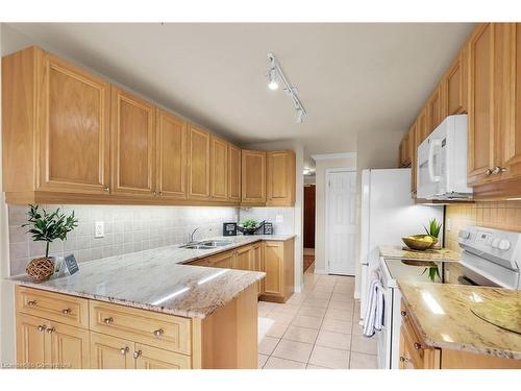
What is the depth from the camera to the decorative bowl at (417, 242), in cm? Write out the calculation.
Edges: (402, 240), (437, 240)
Actual span across the line of sight ≈ 33.2 cm
Apparent span = 437 − 402 = 35 px
Focal length ≈ 260 px
Distance from the camera = focal length × actual span / apparent span = 260 × 33.2 / 35 = 246.6 cm
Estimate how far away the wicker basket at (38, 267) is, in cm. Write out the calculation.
Edges: (25, 269), (54, 269)
Actual span across the line of sight ≈ 16.0 cm
Apparent span = 54 − 25 = 29 px
Distance from the camera = focal length × actual span / apparent span = 260 × 16.0 / 29 = 143.4 cm
